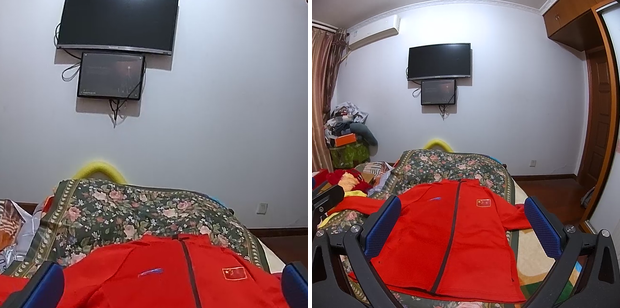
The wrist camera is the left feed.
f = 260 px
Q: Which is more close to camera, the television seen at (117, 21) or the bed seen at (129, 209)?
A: That's the bed.
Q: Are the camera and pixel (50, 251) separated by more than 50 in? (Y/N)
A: N
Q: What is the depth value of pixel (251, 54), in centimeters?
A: Somewhere near 166.3 cm.
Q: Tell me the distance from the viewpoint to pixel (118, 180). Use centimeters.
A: Close to 169.4 cm.
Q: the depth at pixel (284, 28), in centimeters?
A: Approximately 164.7 cm.
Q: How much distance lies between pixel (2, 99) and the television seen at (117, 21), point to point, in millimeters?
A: Straight line: 896 mm.
